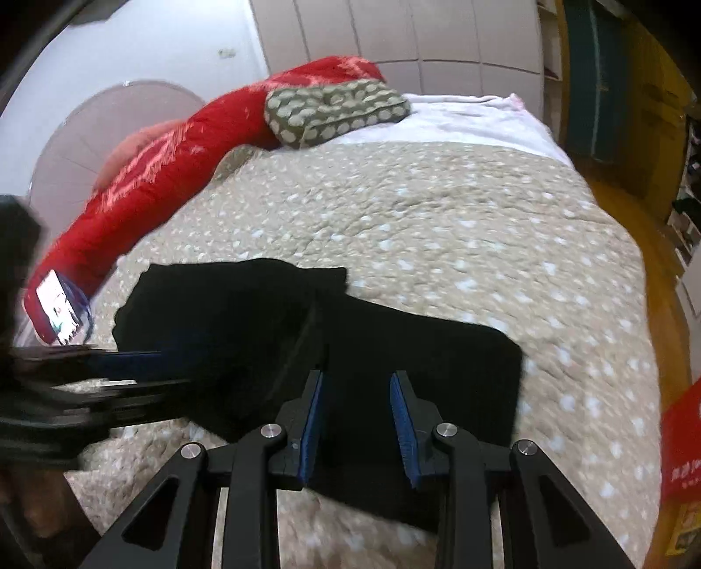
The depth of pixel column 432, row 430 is 3.0 inches.
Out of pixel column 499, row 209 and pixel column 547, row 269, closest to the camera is pixel column 547, row 269.
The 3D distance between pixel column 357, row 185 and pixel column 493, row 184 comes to 7.8 inches.
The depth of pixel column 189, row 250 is 14.2 inches.
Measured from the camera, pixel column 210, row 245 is 14.0 inches away.
